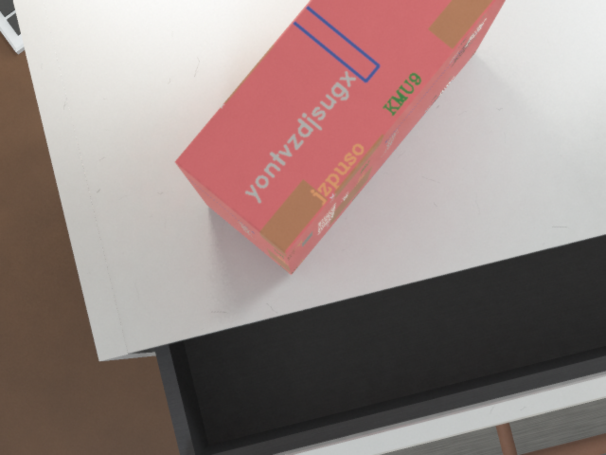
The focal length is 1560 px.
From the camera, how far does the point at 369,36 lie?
2.015ft

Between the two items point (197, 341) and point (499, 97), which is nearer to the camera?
point (499, 97)

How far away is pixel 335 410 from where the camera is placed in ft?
3.124

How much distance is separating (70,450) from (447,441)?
30.7 centimetres

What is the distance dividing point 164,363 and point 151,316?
5.0 cm

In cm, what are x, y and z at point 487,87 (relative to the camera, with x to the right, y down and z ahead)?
(9.6, -7.3, 81.5)

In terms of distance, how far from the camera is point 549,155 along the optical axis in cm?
81.2

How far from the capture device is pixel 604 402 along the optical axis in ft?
4.119

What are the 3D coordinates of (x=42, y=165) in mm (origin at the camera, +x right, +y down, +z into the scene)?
(-216, -51, 1290)

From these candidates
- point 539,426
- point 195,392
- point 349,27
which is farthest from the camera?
point 539,426

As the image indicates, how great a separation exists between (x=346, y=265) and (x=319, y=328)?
0.154 metres

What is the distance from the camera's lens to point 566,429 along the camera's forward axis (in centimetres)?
125.4

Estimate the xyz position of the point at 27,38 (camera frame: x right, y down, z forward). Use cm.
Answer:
(-14.4, -9.9, 81.7)

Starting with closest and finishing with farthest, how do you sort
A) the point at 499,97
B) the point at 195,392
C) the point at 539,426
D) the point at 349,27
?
1. the point at 349,27
2. the point at 499,97
3. the point at 195,392
4. the point at 539,426

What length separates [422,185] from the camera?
31.95 inches

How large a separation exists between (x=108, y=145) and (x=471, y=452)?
0.547 m

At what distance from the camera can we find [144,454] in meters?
1.272

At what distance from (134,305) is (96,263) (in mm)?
30

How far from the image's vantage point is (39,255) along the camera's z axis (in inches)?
50.56

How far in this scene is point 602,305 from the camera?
3.137ft

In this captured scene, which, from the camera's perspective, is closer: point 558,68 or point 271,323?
point 558,68

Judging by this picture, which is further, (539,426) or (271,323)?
(539,426)

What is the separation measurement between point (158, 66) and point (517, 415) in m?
0.263
